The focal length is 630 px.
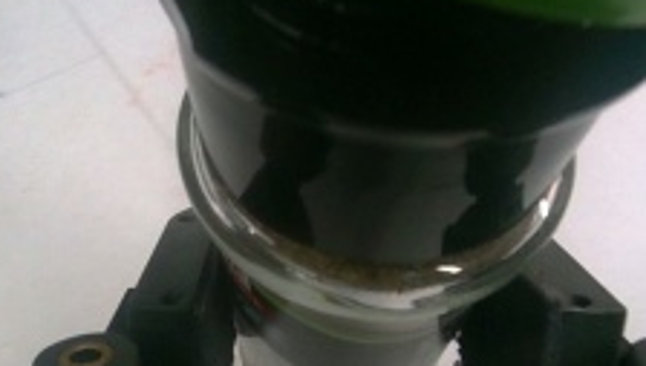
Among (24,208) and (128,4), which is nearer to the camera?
(24,208)

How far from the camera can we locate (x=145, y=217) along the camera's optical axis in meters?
0.203

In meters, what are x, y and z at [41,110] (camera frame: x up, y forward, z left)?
(0.027, 0.230, 0.105)

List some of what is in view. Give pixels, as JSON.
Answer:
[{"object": "small glass jar", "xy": [373, 260]}]

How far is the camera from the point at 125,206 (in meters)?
0.206

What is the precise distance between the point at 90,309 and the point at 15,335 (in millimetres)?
22

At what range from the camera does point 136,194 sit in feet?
0.684

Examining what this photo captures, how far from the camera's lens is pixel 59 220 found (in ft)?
0.662

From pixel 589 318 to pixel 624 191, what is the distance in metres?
0.159

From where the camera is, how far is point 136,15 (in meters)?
0.263

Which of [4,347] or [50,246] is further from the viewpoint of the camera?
[50,246]

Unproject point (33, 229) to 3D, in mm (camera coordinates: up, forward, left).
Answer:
(-15, 199, 95)

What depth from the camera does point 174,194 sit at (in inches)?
8.23

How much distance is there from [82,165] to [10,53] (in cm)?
7.1

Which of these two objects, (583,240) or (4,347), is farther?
(583,240)

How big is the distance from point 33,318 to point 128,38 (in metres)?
0.124

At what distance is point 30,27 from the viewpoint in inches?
10.17

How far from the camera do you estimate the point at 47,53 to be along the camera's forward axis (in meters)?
0.249
